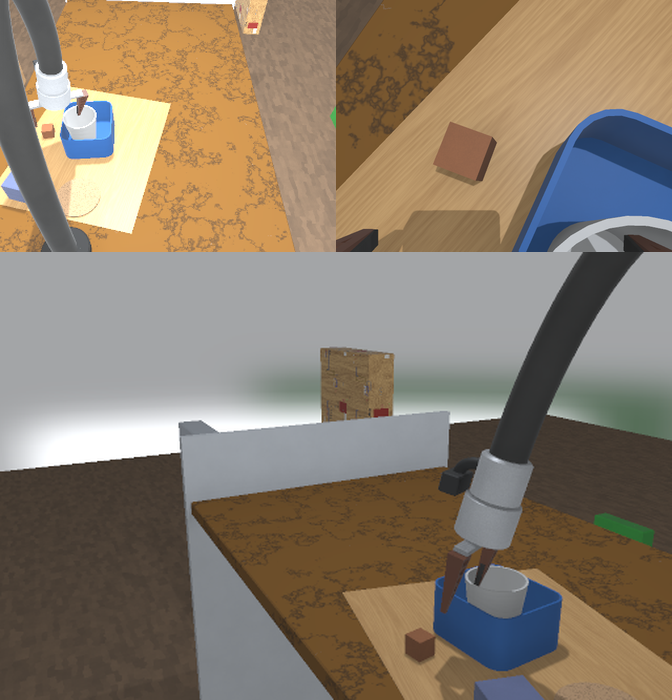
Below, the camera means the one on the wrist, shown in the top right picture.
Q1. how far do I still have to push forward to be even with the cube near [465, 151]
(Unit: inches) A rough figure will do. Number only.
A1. 2

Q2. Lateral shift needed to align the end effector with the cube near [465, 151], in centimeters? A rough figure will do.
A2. left by 2

